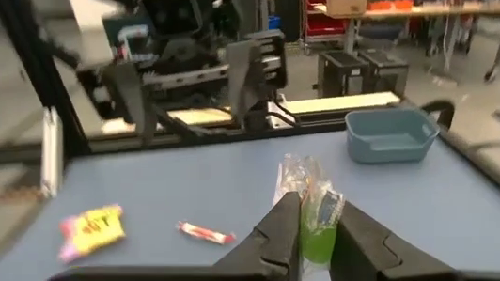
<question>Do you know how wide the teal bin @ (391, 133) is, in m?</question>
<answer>0.162m</answer>
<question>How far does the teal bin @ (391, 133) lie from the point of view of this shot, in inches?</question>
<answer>24.3in</answer>
